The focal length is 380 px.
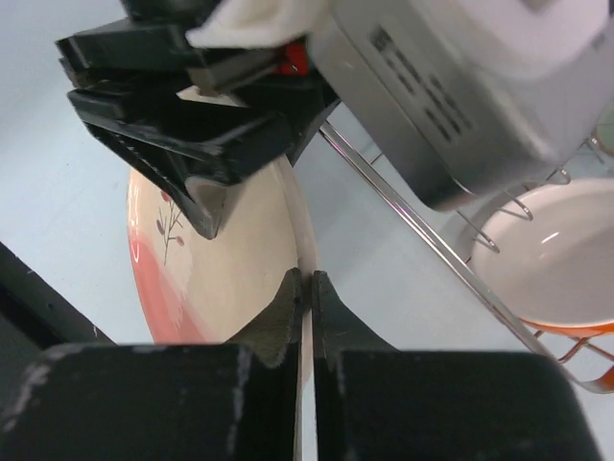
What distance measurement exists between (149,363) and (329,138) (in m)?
0.287

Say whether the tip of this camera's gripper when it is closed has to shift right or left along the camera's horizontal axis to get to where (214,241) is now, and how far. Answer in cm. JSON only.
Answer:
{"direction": "left", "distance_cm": 4.8}

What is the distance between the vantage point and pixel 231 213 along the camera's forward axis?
0.575 feet

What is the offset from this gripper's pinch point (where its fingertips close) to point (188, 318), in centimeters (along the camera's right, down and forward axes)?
(-7.2, 3.4, 7.5)

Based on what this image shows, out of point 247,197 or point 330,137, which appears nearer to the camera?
point 247,197

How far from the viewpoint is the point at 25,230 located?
295 mm

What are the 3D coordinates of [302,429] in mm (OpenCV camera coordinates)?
(-2, 46, 86)

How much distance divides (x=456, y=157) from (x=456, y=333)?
29.2cm

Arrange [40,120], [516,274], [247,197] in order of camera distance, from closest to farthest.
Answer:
[247,197] < [516,274] < [40,120]

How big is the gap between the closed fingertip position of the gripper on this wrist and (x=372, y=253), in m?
0.171

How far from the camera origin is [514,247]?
25.6cm

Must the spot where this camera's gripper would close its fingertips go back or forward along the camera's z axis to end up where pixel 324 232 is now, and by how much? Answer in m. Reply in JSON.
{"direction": "forward", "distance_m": 0.160}

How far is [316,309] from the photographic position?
97 mm

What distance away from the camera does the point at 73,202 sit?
0.296 m

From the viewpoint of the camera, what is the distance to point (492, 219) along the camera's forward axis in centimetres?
28.4

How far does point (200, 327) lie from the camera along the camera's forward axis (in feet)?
0.718

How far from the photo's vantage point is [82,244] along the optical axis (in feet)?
0.980

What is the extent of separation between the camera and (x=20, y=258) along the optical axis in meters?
0.296

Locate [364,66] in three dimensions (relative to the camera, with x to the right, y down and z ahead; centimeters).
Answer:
(1.0, -3.0, 6.8)

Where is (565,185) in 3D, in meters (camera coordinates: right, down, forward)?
(0.180, -0.033, 0.263)

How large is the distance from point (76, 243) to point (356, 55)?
12.05 inches

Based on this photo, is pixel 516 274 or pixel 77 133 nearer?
pixel 516 274

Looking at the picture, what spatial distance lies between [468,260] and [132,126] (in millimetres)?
283

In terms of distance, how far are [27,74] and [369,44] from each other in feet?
1.099

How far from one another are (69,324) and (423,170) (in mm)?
330

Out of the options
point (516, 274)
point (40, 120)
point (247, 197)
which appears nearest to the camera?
point (247, 197)
